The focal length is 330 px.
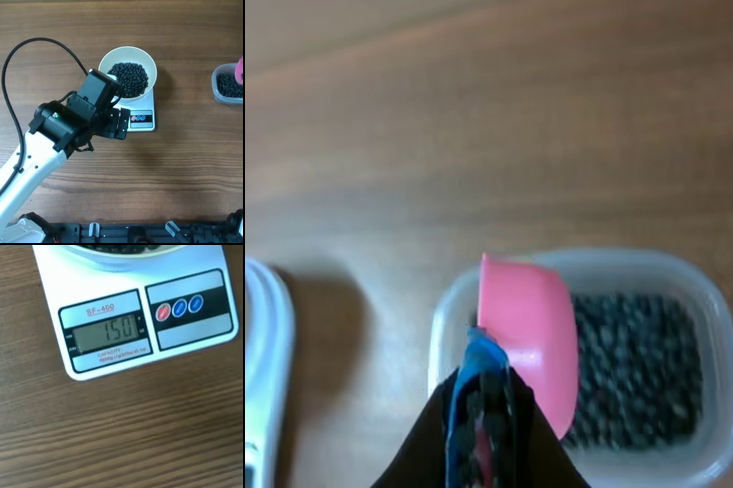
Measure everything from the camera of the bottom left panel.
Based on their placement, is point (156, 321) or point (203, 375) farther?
point (203, 375)

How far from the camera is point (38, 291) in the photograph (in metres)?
0.280

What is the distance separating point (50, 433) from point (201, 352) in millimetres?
151

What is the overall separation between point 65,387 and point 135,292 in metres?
0.100

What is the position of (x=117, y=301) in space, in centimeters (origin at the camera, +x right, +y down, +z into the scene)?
(-0.4, -5.3, 26.6)

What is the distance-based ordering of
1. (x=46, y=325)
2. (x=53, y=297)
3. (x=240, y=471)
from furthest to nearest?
(x=240, y=471) > (x=46, y=325) > (x=53, y=297)

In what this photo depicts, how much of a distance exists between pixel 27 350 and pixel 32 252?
0.084 m

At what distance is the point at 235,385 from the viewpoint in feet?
0.994

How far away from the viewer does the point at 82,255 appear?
19.0 centimetres

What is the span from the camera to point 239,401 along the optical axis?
304 mm

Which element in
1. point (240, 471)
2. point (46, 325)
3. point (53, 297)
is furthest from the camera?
point (240, 471)

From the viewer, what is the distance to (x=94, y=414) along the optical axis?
289 millimetres

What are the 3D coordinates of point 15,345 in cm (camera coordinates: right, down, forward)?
(-9.1, -1.8, 27.9)

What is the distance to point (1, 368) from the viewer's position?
278 millimetres

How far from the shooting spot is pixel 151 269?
267mm

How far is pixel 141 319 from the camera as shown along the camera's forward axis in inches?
10.70

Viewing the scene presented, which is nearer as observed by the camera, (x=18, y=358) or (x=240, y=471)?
(x=18, y=358)

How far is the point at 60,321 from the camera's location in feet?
0.863

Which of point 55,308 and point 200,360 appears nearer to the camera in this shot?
point 55,308

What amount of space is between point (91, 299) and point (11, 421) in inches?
4.88

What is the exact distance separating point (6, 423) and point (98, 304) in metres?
0.128

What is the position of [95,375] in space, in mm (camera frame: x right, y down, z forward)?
(-21, 7, 273)

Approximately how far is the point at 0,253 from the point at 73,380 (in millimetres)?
126
